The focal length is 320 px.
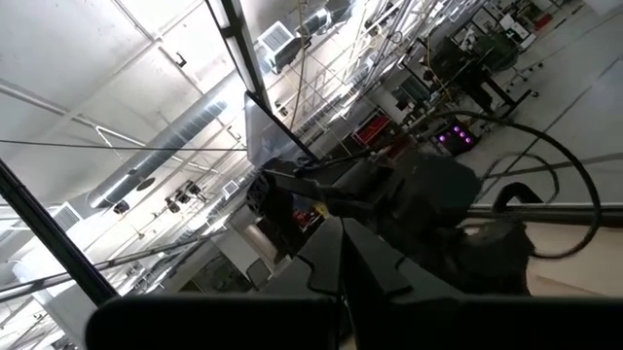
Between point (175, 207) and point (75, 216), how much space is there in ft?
5.338

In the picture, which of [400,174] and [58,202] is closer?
[400,174]

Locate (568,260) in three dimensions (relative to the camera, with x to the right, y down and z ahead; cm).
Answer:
(32.4, 10.5, 39.8)

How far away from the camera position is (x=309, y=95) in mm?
4966

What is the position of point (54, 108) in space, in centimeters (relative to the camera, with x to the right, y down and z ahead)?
(-203.8, -54.3, 249.0)

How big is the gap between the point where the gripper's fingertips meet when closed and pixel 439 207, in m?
0.199

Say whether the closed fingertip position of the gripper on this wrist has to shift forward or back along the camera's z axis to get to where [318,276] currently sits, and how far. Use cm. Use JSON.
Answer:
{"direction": "back", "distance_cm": 4.4}

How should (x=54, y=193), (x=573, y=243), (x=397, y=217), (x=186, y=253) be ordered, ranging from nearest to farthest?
(x=397, y=217) < (x=573, y=243) < (x=54, y=193) < (x=186, y=253)

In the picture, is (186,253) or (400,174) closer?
(400,174)

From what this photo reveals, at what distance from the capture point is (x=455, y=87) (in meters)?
4.577

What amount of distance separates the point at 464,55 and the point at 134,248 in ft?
18.090

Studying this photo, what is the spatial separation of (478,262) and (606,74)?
164.27 inches

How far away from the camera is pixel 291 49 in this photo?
357.0cm

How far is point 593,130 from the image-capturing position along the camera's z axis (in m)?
2.516

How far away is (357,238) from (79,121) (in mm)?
3428

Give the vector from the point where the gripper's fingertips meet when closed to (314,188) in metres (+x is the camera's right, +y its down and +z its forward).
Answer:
(-0.006, -0.004, 0.313)

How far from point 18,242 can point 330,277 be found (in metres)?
4.237

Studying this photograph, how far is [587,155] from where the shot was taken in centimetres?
230.2

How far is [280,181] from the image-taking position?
1.600 ft

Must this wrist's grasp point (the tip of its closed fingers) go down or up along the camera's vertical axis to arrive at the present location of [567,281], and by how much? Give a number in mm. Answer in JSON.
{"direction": "down", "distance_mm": 106}

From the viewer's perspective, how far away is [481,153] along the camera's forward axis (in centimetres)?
411.4

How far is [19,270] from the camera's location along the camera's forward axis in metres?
3.219

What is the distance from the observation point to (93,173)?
3394mm

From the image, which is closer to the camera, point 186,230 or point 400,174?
point 400,174

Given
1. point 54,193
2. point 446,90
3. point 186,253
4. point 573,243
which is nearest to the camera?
point 573,243

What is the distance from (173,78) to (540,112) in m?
4.097

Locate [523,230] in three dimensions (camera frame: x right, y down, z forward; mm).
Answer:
(203, 52, 302)
